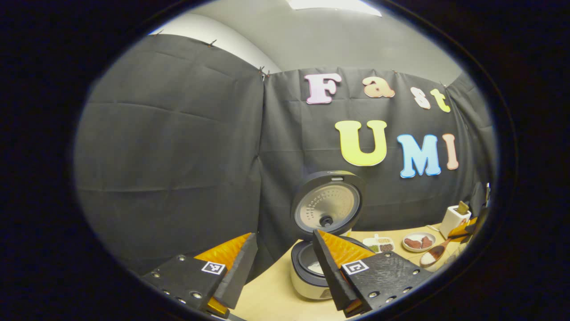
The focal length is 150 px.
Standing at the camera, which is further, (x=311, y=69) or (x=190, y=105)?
(x=311, y=69)

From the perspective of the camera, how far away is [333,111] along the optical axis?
34.95 inches

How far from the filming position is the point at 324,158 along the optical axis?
860 mm

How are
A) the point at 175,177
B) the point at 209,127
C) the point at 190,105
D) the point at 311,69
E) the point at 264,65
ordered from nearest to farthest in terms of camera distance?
1. the point at 175,177
2. the point at 190,105
3. the point at 209,127
4. the point at 311,69
5. the point at 264,65

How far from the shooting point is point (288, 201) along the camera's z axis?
0.894 metres

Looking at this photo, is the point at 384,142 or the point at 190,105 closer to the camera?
the point at 190,105

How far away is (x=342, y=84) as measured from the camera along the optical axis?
89.7 centimetres

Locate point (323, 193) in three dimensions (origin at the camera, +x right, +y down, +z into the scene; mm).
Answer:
(104, 98, 369)

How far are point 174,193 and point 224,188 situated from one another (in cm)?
29.0

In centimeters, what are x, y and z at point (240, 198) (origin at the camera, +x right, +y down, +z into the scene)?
(-26.9, 25.0, 80.1)

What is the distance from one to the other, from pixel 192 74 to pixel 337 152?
1.034 m

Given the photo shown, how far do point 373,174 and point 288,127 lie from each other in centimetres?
67.2

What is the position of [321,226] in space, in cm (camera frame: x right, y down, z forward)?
(11.5, 23.1, 39.4)

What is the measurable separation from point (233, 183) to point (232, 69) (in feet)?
3.042

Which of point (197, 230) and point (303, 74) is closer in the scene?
point (197, 230)

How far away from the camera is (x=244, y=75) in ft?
2.978

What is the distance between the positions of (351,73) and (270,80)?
2.394 feet

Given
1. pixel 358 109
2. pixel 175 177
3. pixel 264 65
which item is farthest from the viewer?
pixel 264 65

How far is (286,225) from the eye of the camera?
0.886 meters

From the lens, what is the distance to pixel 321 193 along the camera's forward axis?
36.9cm

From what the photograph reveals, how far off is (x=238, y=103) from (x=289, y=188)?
737mm

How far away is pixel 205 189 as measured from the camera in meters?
0.612

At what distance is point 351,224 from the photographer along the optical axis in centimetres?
38.7
